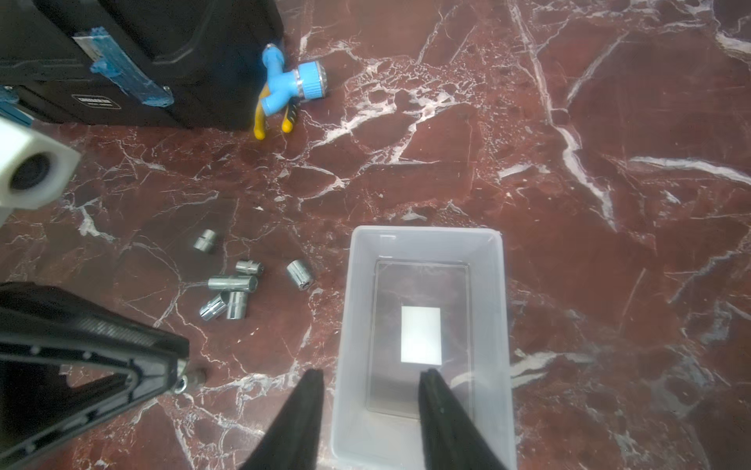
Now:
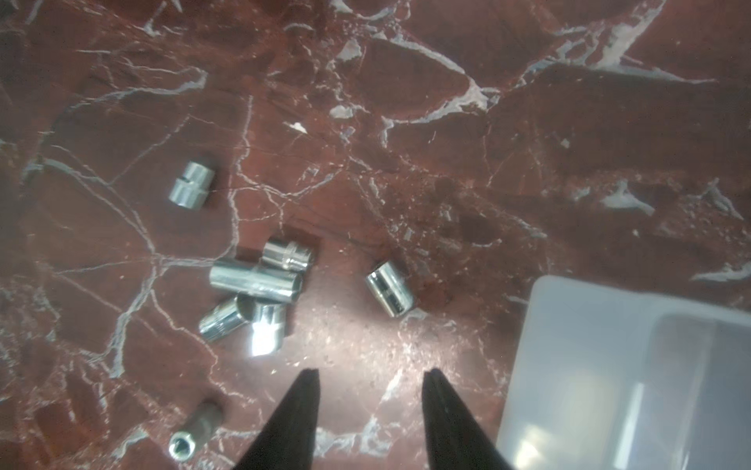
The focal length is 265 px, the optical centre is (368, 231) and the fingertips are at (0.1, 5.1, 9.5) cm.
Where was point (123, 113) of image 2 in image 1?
[177, 215]
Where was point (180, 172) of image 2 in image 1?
[201, 234]
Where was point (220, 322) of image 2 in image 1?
[211, 307]
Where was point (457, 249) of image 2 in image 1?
[336, 252]
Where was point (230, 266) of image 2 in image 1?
[219, 277]
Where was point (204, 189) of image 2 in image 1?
[211, 242]
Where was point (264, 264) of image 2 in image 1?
[236, 273]
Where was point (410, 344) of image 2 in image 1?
[315, 309]
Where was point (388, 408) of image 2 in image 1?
[304, 352]
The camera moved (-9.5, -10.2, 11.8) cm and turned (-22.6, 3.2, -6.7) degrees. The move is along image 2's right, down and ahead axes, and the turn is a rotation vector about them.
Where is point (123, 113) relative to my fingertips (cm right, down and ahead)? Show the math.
In image 1: (177, 215)
Lens distortion: small, but non-square pixels can throw off triangulation
Depth by eye ~ 16.5 cm
Right of the camera ~ -15.3 cm
Down from the camera ~ -6.9 cm
Offset = (right, down, depth) - fingertips = (-15.3, -6.9, 16.5) - (0.1, 5.1, 9.5) = (-15.4, -12.0, 7.0) cm
Would the fingertips close on that exact spot? no
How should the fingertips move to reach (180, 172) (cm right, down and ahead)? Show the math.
In image 1: (201, 234)
Lens distortion: small
With the camera's turn undone = (201, 234) rotated by (22.6, -3.2, 6.7) degrees = (169, 98)
Parallax in y = 98 - 172 = -74 px
Pixels from centre = 98 - 231 = -133 px
Depth = (focal length * move down - pixels from centre * move ahead) / parallax = (265 * (-10.2) - (-133) * 11.8) / (-74) = (-2703 - (-1569.4)) / (-74) = -1133.6 / (-74) = 15.3 cm
Right of the camera ~ -10.9 cm
Down from the camera ~ -3.1 cm
Offset = (right, down, depth) - fingertips = (-10.9, -3.1, 15.3) - (0.1, 5.1, 9.5) = (-11.0, -8.2, 5.8) cm
Would the fingertips close on that exact spot? no
